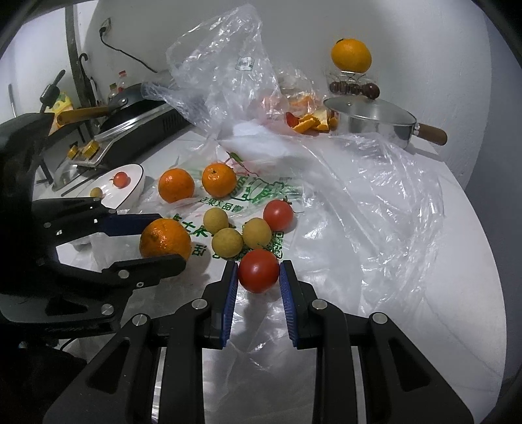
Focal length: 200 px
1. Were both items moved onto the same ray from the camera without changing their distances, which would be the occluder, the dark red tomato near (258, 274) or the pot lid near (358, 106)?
The dark red tomato.
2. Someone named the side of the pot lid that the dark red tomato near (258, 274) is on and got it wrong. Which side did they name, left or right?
Right.
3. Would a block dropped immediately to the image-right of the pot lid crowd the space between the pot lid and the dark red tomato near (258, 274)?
No.
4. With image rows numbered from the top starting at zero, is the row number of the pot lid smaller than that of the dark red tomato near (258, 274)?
Yes.
